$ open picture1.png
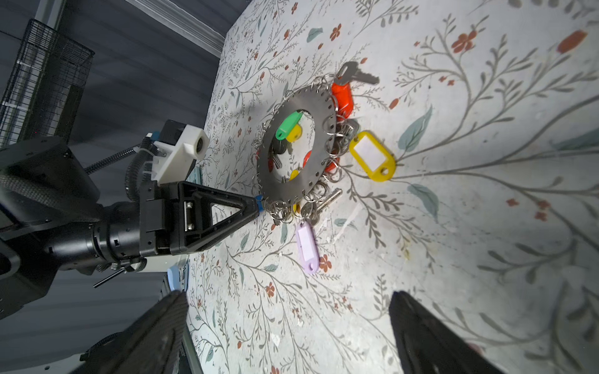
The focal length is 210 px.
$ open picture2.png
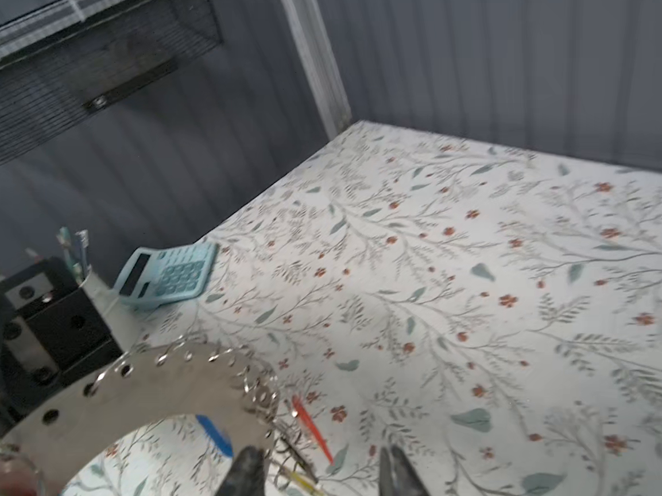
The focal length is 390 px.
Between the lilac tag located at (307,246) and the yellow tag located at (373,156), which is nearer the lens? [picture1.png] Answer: yellow tag
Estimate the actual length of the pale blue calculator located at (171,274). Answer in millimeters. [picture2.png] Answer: 157
